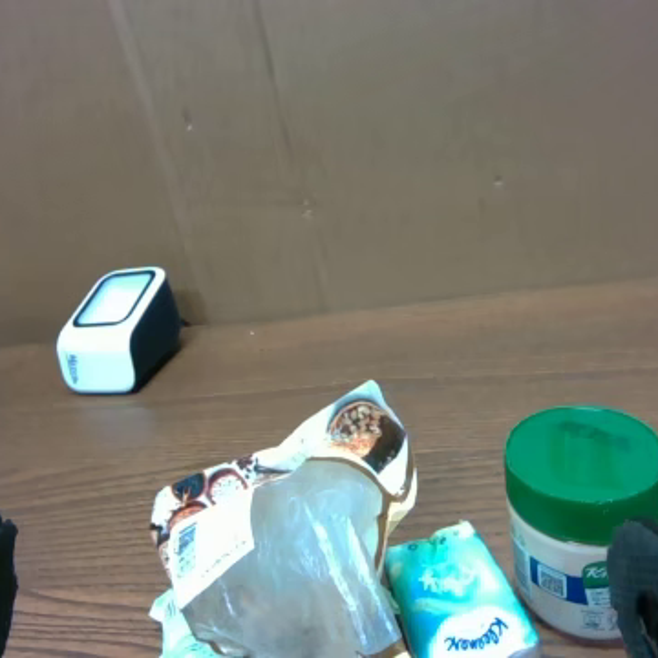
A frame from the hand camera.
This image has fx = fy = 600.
The teal packet at (463, 613): lateral and vertical shift needed to align the TCP? Round it.
Right by 2 inches, down by 6 inches
Does the end effector need a leftward or rightward shift to align with the green cap?
Right
How far does the green cap lie from the point of view of this shot? Round it.
10 inches
Estimate depth: the teal packet at (463, 613). Round it.
10 inches
